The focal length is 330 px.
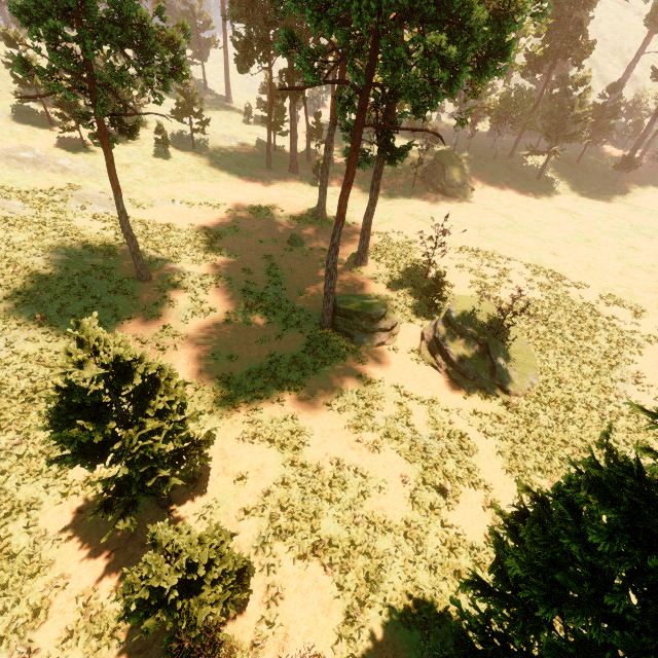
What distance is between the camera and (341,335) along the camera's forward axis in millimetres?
23406

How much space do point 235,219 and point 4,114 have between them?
101 ft

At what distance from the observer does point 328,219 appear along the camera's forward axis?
37.2 meters

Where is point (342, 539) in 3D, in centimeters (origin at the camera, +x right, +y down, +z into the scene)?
(54, 822, 1286)

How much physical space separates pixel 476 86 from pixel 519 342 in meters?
15.7

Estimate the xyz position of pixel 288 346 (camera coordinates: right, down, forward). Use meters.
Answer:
(-2.72, 1.20, 22.00)

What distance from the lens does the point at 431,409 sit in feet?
63.4

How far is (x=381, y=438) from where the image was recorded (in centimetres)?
1684

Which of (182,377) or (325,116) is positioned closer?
(182,377)

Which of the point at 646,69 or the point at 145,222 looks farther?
the point at 646,69

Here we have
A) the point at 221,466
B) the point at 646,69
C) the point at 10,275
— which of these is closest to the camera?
the point at 221,466

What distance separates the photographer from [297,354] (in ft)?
70.6

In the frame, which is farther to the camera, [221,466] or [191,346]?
[191,346]

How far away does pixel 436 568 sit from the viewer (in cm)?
1272

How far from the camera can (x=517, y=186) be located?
5178 cm

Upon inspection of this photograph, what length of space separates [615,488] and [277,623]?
35.0 feet

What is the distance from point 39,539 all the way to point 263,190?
37109mm

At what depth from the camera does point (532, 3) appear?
11242mm

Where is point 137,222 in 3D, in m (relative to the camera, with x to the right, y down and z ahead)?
(-17.03, -9.45, 29.22)

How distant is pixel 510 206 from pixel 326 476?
48.1m

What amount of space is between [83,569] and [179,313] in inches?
573

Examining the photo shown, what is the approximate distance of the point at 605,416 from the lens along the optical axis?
1989 centimetres

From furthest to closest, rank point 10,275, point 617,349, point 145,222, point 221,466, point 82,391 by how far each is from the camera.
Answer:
1. point 145,222
2. point 617,349
3. point 10,275
4. point 221,466
5. point 82,391
